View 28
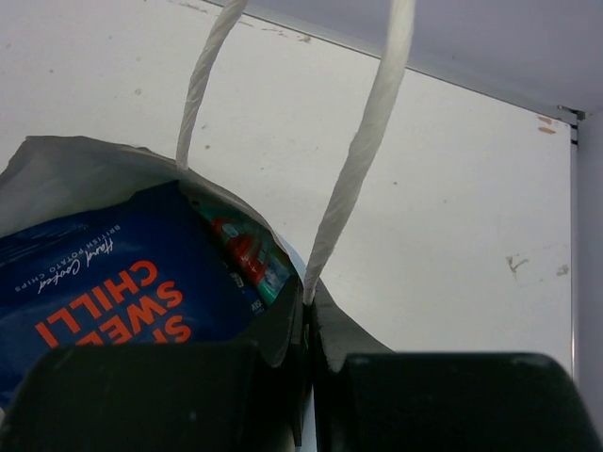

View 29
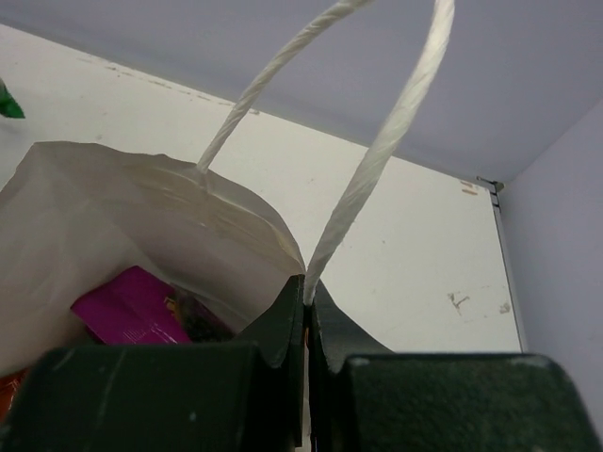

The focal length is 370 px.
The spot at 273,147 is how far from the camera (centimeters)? 58.3
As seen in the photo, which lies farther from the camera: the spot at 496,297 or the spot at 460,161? spot at 460,161
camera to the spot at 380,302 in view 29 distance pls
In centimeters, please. 48.2
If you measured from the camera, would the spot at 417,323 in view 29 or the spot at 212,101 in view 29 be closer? spot at 417,323 in view 29
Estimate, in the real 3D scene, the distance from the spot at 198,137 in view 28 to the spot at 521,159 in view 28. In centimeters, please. 46.6
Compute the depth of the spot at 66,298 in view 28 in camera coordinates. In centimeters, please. 17.0
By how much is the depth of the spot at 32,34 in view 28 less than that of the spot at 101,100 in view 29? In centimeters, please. 9.8
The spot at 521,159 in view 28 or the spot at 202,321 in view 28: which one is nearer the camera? spot at 202,321 in view 28
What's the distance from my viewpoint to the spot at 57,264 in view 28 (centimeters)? 17.6
